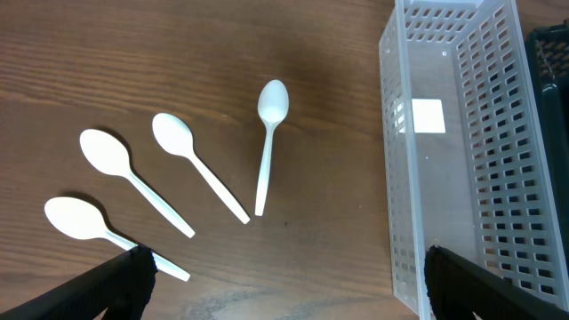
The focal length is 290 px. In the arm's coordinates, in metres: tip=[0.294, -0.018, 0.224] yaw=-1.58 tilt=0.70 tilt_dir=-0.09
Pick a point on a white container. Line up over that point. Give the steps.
White container: pixel (471, 204)
Spot straight below the gripper: (270, 241)
Error right in the image ≈ 0.240 m
Error up in the image ≈ 0.042 m
Image right, in the arm's axes = (cos(yaw), sin(yaw)) = (cos(-1.58), sin(-1.58)) = (-0.009, -1.000)
Image up, in the arm's axes = (-sin(yaw), cos(yaw)) = (1.000, -0.009)
Move = error right × image right + error up × image up = 0.240 × (-0.009, -1.000) + 0.042 × (1.000, -0.009) = (0.040, -0.240) m
Goal = tip + move = (0.294, -0.018) + (0.040, -0.240) = (0.334, -0.258) m
Distance to move = √(0.040² + (-0.240)²) = 0.243 m
Lined up already (within 0.02 m)? 0.243 ≥ 0.02, so no
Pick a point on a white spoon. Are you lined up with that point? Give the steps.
White spoon: pixel (105, 152)
Spot straight below the gripper: (270, 241)
Error right in the image ≈ -0.189 m
Error up in the image ≈ 0.095 m
Image right, in the arm's axes = (cos(yaw), sin(yaw)) = (cos(-1.58), sin(-1.58)) = (-0.009, -1.000)
Image up, in the arm's axes = (-sin(yaw), cos(yaw)) = (1.000, -0.009)
Move = error right × image right + error up × image up = -0.189 × (-0.009, -1.000) + 0.095 × (1.000, -0.009) = (0.097, 0.188) m
Goal = tip + move = (0.294, -0.018) + (0.097, 0.188) = (0.391, 0.170) m
Distance to move = √(0.097² + 0.188²) = 0.212 m
Lined up (within 0.02 m)? 0.212 ≥ 0.02, so no
